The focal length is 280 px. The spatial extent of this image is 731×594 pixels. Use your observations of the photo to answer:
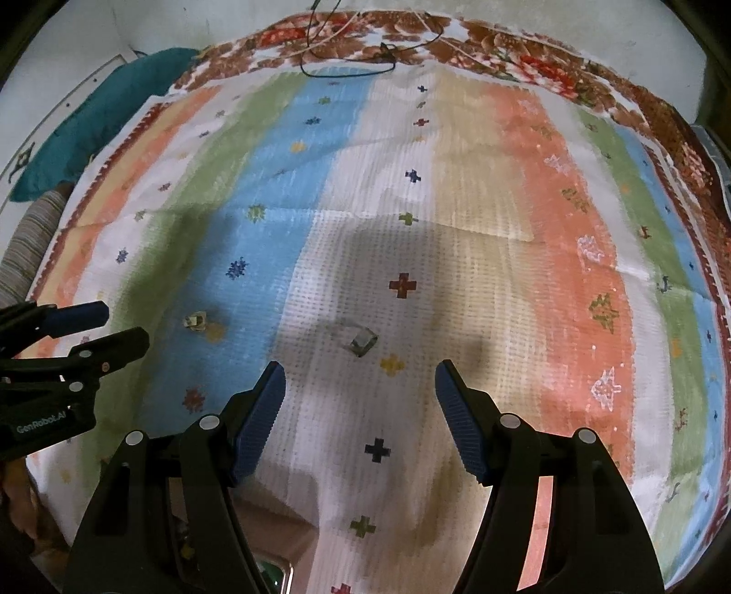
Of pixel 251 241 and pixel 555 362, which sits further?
pixel 251 241

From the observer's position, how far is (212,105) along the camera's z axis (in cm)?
38.4

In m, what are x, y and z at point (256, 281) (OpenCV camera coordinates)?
(-0.087, -0.014, 0.216)

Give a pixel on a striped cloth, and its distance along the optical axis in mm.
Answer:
(480, 220), 224 mm

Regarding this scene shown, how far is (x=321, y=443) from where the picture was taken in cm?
16.2

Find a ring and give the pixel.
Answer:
(195, 320)

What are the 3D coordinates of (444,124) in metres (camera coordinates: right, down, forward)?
(0.099, -0.217, 0.291)

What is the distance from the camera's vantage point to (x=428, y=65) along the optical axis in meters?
0.378

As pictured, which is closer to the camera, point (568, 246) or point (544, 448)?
point (544, 448)

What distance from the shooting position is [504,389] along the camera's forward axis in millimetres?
168

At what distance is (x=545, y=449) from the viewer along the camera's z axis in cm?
6.0

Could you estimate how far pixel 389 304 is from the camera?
0.198 meters

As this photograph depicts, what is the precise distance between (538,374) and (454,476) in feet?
0.302

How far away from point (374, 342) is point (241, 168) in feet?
0.835

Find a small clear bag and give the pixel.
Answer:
[359, 341]

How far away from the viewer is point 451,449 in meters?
0.153

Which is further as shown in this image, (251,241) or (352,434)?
(251,241)

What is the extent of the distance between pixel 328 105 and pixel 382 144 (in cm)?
13.9

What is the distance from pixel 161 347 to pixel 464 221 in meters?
0.284

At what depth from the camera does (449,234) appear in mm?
218
